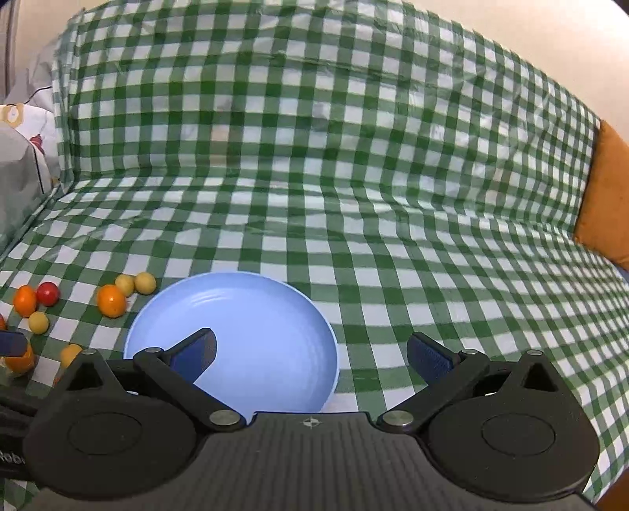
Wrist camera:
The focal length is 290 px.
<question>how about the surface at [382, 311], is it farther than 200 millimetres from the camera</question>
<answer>Yep.</answer>
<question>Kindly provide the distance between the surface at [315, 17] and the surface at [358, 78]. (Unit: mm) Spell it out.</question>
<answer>One hundred fifty-one millimetres.</answer>
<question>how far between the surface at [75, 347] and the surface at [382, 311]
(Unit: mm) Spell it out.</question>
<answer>Three hundred forty-seven millimetres.</answer>
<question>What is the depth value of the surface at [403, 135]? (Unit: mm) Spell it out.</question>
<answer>Five hundred twenty-three millimetres.</answer>
